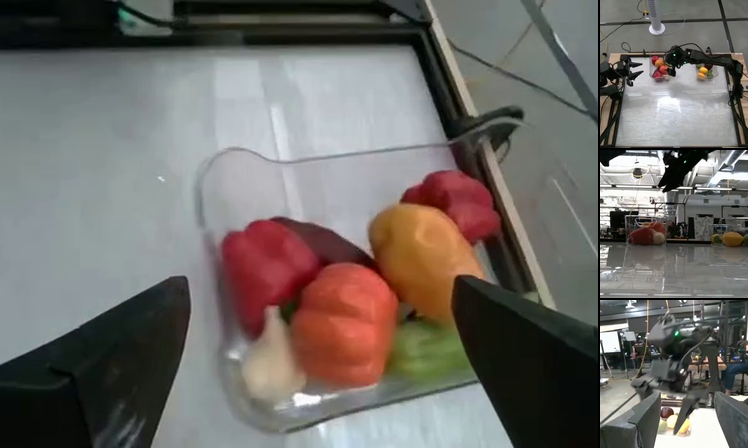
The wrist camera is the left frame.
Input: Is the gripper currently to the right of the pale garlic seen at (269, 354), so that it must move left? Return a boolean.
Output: True
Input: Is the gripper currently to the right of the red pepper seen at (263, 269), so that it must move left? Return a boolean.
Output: True
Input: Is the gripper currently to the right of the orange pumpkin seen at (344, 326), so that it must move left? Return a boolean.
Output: False
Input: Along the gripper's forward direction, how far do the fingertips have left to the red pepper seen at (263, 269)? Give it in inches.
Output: 5.4 in along the approach axis.
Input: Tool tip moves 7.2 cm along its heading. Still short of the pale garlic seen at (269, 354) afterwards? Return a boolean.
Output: True
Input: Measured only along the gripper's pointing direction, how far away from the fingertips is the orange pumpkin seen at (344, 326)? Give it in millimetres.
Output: 103 mm or so.
